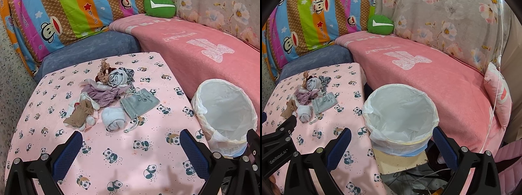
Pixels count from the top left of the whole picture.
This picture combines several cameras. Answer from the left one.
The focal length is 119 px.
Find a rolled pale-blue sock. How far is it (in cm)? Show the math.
Position in the image: (113, 118)
Endpoints: (112, 106), (114, 130)
Apparent size = √((114 - 112)² + (130 - 106)²) = 24 px
Physical size ≈ 5.5 cm
Depth = focal length · physical size / apparent size = 119 · 5.5 / 24 = 27.3 cm
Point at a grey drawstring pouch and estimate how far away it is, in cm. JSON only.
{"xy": [139, 105], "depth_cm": 32.0}
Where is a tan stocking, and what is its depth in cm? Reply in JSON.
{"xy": [79, 115], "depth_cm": 28.3}
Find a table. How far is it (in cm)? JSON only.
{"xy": [125, 188], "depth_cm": 18.3}
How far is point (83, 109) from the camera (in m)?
0.285
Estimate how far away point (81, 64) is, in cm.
54.9
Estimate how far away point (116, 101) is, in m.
0.346
